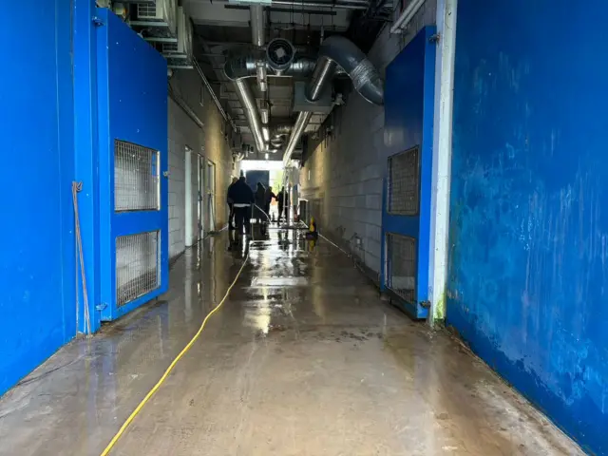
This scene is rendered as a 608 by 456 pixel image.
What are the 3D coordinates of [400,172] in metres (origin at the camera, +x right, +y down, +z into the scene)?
(1.02, -0.59, 4.16)

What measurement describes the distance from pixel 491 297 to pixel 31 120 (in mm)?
3178

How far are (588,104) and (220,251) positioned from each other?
23.3 ft

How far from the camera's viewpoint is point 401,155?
13.4 feet

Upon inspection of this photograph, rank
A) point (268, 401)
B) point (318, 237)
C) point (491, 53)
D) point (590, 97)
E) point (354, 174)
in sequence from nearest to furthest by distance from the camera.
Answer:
point (590, 97)
point (268, 401)
point (491, 53)
point (354, 174)
point (318, 237)

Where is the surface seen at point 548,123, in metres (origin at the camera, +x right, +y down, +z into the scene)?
(1.29, -0.55, 2.08)

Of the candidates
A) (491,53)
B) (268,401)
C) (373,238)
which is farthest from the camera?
(373,238)

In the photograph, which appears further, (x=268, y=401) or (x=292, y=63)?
(x=292, y=63)

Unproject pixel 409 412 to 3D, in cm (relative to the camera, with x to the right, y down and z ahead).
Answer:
(57, 99, 212)

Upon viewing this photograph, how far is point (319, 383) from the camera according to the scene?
2.44m

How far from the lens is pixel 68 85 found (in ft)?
9.77

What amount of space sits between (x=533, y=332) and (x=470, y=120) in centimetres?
160

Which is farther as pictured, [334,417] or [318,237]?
[318,237]

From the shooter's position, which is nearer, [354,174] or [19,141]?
[19,141]

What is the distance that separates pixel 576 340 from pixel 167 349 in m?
2.57

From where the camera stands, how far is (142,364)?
2.67 metres

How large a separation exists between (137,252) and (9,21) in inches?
86.7

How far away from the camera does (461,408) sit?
216 centimetres

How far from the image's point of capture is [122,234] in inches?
137

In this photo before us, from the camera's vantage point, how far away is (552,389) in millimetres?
2018

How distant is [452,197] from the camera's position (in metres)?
3.29

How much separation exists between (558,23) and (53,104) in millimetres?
3136

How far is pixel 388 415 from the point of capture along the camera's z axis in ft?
6.85
